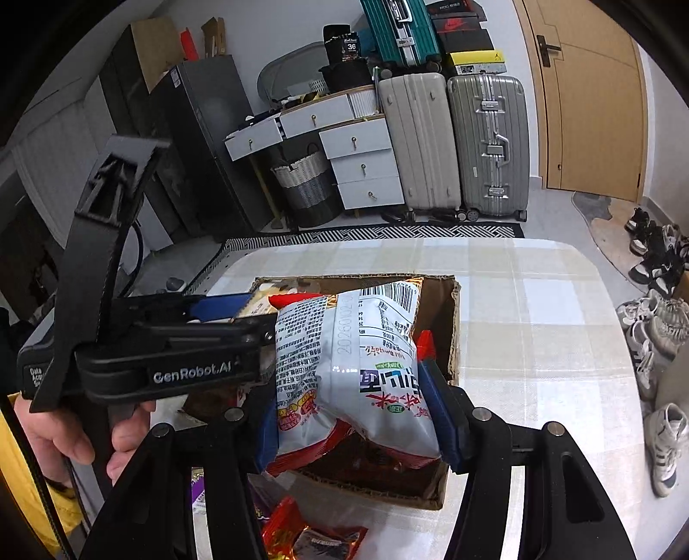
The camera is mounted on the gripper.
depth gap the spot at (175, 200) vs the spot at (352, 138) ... 0.87m
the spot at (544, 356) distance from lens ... 0.24m
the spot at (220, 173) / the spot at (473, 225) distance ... 1.79m
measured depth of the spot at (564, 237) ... 1.04m
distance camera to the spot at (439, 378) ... 0.10m
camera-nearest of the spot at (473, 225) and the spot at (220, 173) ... the spot at (473, 225)
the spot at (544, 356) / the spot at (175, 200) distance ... 2.96m
